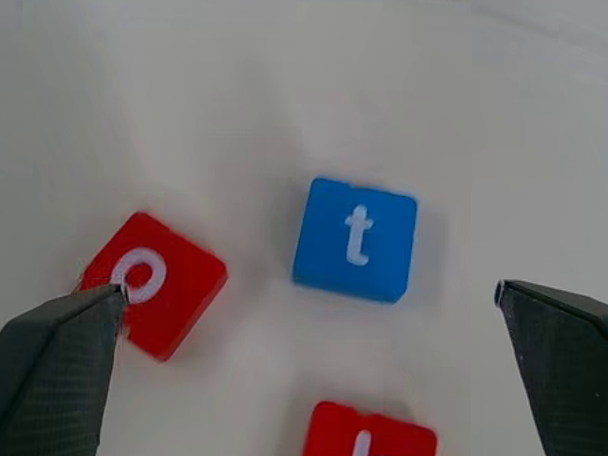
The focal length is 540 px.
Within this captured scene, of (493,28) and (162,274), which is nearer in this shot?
(162,274)

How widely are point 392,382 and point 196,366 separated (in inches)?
2.15

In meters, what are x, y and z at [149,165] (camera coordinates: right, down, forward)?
(-0.050, -0.020, 0.176)

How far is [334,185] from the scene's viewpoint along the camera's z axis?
16.1cm

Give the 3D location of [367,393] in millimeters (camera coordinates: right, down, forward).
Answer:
(17, 46, 147)

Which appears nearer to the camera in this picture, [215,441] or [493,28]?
[215,441]

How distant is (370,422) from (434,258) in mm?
58

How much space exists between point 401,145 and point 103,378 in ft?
0.428

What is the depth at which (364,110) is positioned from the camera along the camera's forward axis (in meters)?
0.194

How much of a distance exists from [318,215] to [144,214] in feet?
0.162

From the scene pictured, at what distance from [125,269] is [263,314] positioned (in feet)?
0.134

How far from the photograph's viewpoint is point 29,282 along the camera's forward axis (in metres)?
0.152

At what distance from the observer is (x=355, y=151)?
0.184 meters

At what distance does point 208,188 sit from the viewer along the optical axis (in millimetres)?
173

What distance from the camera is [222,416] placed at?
0.143m

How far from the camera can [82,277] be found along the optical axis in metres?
0.144

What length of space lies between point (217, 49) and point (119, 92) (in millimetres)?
39

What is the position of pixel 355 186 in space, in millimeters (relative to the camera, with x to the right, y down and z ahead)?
(15, -12, 162)

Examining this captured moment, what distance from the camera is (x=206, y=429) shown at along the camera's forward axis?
142 mm

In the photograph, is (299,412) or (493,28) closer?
(299,412)

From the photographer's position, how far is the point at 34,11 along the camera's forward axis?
7.82 inches
